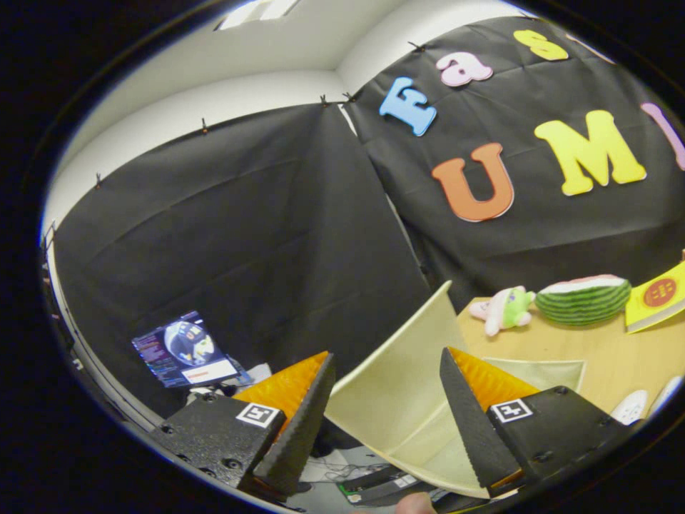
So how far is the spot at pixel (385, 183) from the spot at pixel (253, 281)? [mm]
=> ~755 mm
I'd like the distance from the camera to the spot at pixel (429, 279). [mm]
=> ~1035 mm
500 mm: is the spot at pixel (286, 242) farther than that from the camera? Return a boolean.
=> true
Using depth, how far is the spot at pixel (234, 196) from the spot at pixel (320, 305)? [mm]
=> ~627 mm
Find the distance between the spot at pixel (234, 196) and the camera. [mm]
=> ~832 mm
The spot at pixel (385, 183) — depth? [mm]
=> ~1004 mm
